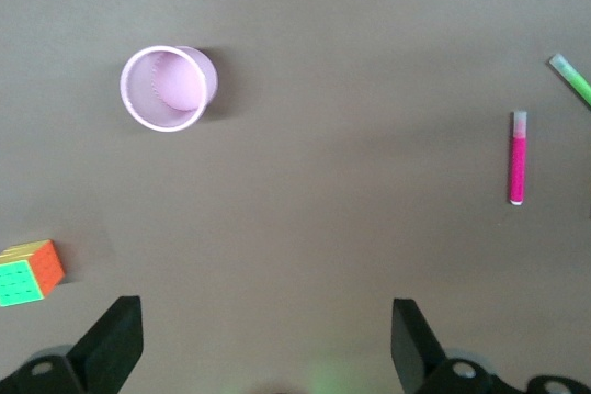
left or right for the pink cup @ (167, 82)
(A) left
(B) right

(A)

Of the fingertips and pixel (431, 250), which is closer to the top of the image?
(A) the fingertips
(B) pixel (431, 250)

(B)

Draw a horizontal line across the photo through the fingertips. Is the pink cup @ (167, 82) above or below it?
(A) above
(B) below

(A)

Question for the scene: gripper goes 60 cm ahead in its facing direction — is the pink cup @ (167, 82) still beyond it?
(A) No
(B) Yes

(A)

